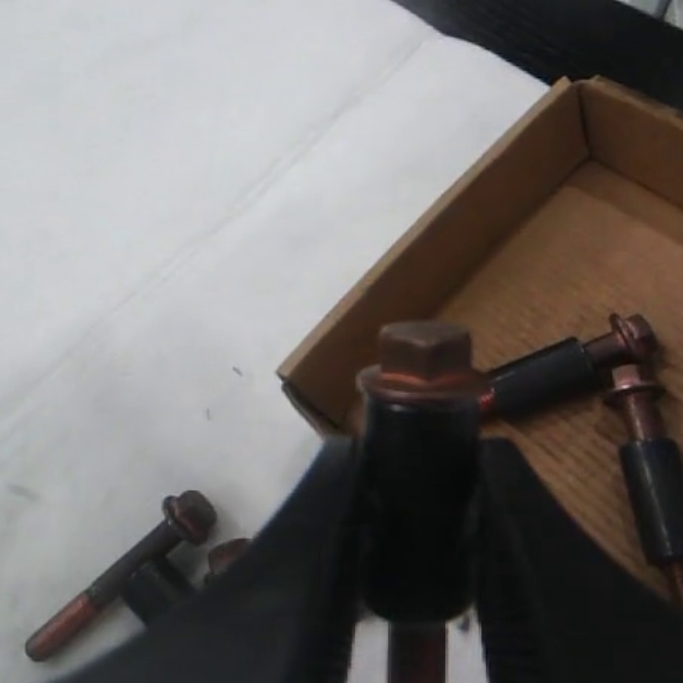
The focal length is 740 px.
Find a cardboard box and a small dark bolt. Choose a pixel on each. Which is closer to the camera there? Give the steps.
Cardboard box: pixel (610, 205), depth ≈ 29.3 cm
Small dark bolt: pixel (188, 513), depth ≈ 25.5 cm
Depths: 25.5 < 29.3
Closer to the camera: small dark bolt
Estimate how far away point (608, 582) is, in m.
0.077
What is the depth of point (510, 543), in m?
0.089
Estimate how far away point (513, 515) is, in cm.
9.1
